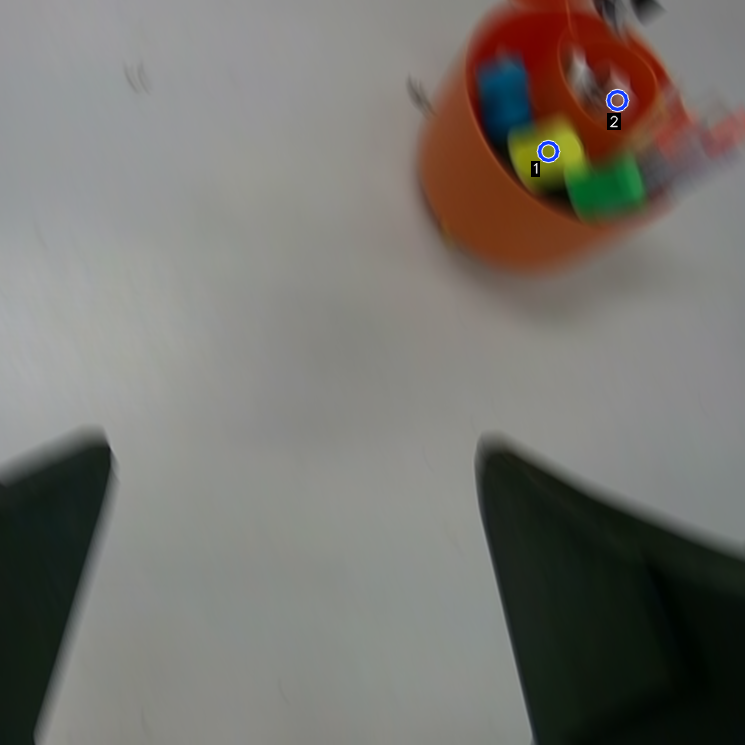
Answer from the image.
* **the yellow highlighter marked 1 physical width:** 3 cm
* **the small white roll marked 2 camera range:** 33 cm
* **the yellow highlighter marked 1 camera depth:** 30 cm
